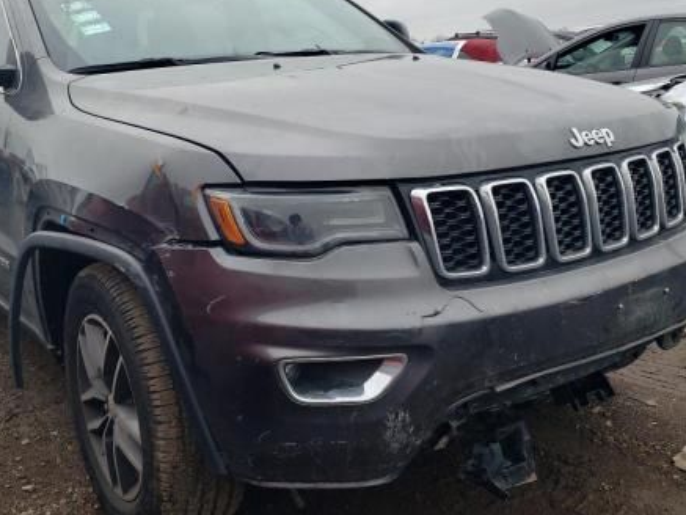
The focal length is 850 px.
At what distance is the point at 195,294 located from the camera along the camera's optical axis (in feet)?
6.09

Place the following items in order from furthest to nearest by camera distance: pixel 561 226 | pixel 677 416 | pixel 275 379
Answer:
pixel 677 416 > pixel 561 226 > pixel 275 379

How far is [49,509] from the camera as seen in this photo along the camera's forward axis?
8.70 feet

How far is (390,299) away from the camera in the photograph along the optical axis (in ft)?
6.04

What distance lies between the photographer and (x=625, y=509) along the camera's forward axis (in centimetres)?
261

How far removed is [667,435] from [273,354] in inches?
73.6

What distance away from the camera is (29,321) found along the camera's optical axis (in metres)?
2.86

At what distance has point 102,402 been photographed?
8.03 feet

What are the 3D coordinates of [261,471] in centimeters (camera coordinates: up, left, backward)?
(-48, 18, -190)

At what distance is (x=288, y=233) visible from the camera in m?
1.87

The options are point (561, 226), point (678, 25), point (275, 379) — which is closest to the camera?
point (275, 379)

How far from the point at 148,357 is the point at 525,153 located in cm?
104

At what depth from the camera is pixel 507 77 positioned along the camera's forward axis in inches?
102

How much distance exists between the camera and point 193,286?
1.86m

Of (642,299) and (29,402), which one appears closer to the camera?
(642,299)

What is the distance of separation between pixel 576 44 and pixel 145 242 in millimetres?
6309

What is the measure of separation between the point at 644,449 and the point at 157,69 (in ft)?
6.78

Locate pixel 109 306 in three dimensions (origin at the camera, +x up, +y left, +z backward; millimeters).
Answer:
(-127, 601, -2149)

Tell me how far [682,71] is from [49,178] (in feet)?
18.2

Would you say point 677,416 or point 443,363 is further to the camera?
point 677,416

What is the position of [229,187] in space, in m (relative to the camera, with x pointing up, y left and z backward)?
(0.16, 0.25, -1.89)

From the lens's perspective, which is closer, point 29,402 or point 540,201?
point 540,201

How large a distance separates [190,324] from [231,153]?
399 millimetres
